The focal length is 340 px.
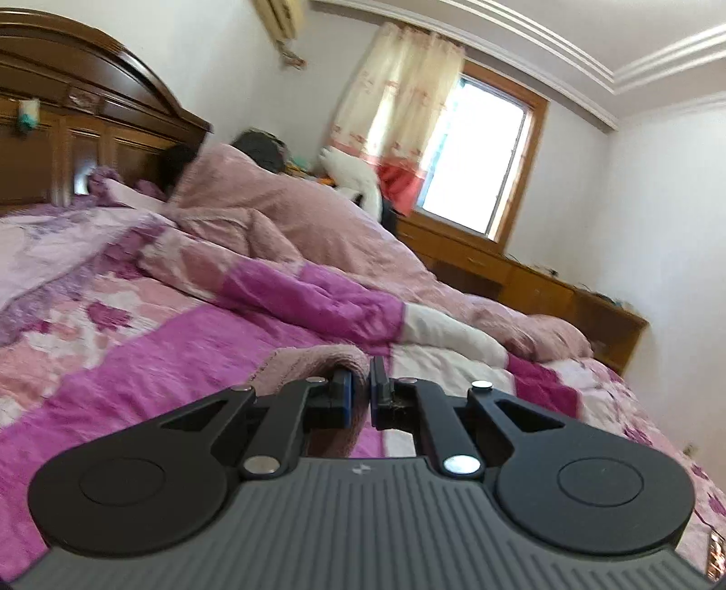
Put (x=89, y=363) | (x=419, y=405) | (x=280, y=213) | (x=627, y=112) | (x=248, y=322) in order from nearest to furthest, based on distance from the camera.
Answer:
(x=419, y=405) < (x=89, y=363) < (x=248, y=322) < (x=280, y=213) < (x=627, y=112)

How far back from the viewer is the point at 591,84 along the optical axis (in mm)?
2074

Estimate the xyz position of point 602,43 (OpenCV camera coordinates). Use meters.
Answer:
(1.863, -1.880, 1.625)

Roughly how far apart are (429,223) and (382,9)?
6.419ft

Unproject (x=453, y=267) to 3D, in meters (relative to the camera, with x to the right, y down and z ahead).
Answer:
(0.665, -0.132, 2.451)

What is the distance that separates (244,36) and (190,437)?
8.009ft

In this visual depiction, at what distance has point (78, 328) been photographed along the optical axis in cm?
37.8

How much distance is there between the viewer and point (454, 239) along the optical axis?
7.954 feet

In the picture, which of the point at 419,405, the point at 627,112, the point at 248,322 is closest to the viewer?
the point at 419,405

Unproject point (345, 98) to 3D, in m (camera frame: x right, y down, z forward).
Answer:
(-0.154, -1.534, 2.504)

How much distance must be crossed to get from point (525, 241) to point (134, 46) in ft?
10.216

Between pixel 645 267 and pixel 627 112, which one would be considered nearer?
pixel 645 267

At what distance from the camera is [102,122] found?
88.5 centimetres

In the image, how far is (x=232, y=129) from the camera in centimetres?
217.9

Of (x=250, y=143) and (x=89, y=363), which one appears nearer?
(x=89, y=363)

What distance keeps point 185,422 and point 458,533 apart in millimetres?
69

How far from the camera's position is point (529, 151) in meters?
2.605

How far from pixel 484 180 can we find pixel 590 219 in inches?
44.04

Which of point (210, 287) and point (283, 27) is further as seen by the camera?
point (283, 27)

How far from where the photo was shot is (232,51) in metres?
1.655

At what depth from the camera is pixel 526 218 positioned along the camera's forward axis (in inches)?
108.21

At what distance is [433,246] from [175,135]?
6.071 feet

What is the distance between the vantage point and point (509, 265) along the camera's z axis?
7.983ft
